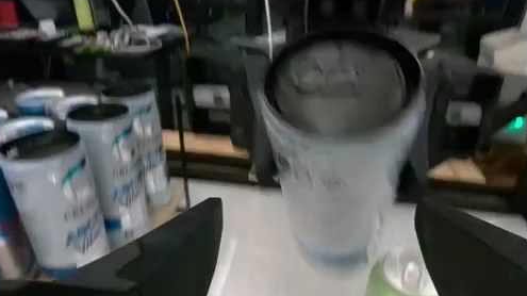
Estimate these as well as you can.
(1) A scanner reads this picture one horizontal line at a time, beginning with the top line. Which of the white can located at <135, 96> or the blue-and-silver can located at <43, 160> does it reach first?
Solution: the white can
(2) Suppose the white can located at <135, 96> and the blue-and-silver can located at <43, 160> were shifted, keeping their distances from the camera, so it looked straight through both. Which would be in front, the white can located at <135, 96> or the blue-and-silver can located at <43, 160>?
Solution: the blue-and-silver can
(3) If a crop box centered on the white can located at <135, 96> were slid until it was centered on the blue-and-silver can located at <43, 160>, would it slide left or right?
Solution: left
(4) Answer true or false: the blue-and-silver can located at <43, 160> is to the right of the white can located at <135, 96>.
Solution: false
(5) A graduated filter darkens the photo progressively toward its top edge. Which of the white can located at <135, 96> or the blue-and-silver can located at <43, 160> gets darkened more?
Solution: the white can
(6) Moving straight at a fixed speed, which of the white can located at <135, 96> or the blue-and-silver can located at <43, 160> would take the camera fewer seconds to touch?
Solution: the blue-and-silver can
